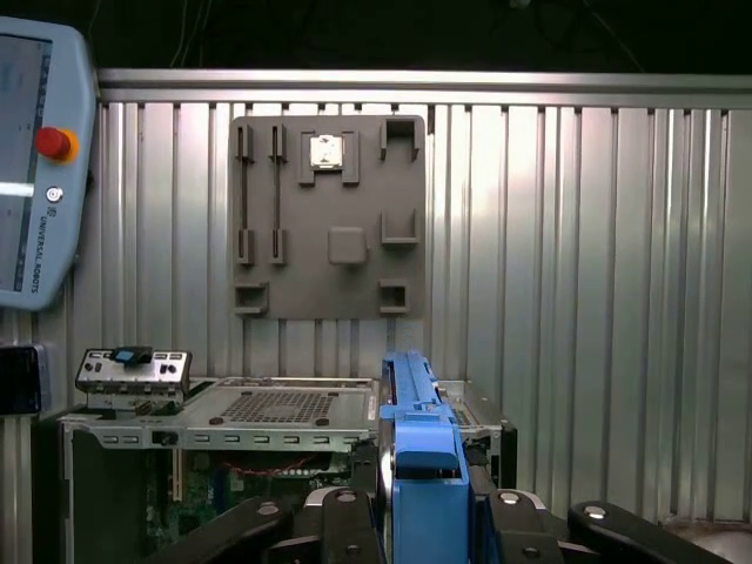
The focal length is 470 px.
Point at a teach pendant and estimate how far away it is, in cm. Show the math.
Position in the image: (41, 176)
Opposite edges: (48, 24), (48, 304)
Size in pixels = 304 - 24 = 280 px
Real size ≈ 28.8 cm
Depth = focal length × real size / size in pixels = 470 × 28.8 / 280 = 48.3 cm
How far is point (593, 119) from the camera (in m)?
0.503
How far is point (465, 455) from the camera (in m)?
0.141
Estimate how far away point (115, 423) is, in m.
0.347
